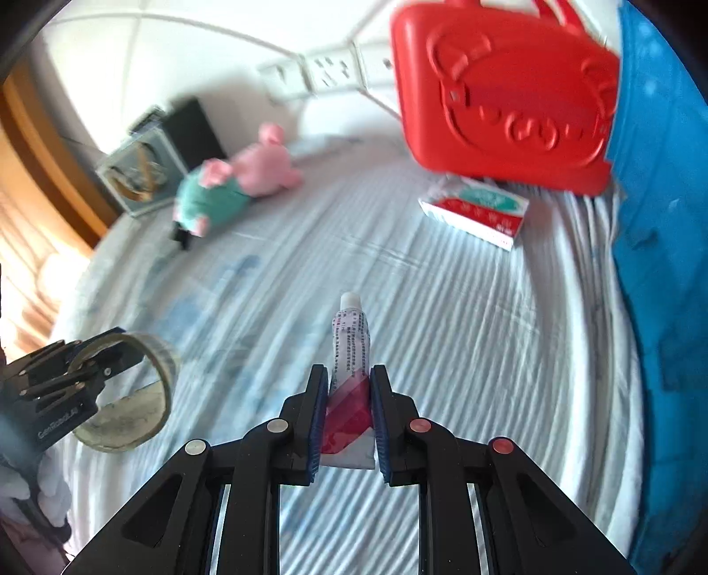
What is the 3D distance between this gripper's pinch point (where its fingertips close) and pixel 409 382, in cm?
8.7

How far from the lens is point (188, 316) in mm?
283

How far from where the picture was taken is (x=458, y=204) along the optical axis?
0.26 m

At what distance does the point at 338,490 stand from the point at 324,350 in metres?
0.12

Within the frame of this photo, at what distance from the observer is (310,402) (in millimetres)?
87

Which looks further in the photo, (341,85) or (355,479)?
(341,85)

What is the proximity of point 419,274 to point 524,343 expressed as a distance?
11.4 centimetres

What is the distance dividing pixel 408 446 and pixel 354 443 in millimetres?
31

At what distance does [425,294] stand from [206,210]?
28.2 centimetres

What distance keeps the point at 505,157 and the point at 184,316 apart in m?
0.42

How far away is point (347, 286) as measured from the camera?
256mm

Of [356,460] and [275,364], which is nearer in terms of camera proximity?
[356,460]

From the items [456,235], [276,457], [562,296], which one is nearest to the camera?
[276,457]

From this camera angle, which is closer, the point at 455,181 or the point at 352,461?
the point at 352,461

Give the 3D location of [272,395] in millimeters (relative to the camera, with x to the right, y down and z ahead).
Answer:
(-64, 80, 216)

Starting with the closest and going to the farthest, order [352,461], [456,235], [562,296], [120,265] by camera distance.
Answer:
[352,461] → [562,296] → [456,235] → [120,265]

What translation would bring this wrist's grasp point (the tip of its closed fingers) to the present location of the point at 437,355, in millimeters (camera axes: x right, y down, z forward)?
(69, 6, 75)

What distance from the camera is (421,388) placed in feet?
0.64

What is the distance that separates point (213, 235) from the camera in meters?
0.35

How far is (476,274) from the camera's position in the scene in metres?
0.23

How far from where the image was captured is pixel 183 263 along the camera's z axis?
1.100 ft

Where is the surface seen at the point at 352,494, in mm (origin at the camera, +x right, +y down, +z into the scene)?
(3, 140, 162)

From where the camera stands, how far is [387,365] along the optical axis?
0.21 m

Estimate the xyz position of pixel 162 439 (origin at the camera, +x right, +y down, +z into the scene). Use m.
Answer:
(-0.194, 0.144, 0.208)

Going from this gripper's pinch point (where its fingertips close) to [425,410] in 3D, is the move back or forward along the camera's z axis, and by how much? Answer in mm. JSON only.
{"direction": "forward", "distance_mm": 55}

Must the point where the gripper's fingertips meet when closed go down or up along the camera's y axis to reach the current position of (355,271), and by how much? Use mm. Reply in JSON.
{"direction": "up", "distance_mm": 65}

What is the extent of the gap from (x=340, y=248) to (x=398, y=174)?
0.14m
